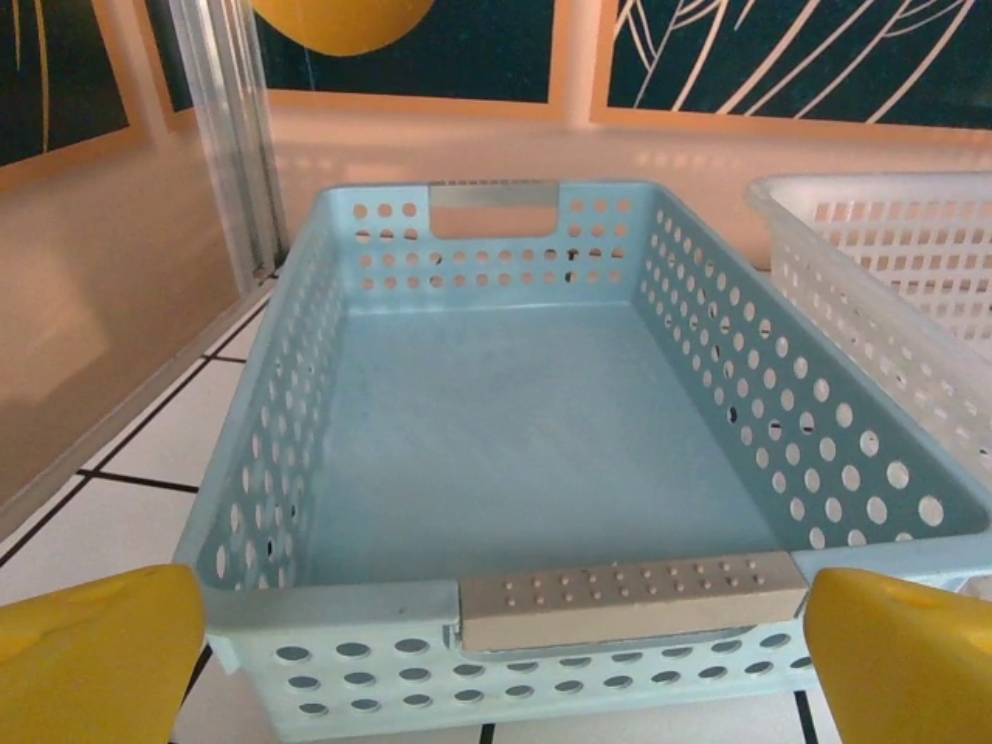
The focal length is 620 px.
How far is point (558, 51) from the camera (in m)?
0.418
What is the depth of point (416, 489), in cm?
26.8
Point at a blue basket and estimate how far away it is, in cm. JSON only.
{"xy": [470, 419], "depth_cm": 30.9}
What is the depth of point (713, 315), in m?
0.309
